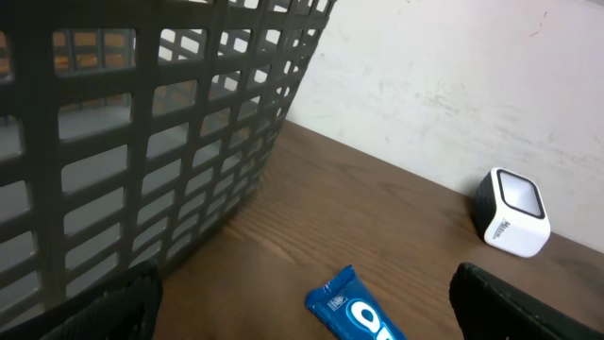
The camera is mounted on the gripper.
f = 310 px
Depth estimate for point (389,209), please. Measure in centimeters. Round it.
It's roughly 47cm from the lens.
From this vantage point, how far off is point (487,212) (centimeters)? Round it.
48cm or so.
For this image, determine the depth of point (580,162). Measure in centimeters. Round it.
Roughly 52cm.
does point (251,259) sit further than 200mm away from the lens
yep
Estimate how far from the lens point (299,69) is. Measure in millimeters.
It's about 253mm away.
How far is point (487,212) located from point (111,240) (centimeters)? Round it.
It comes to 51cm.
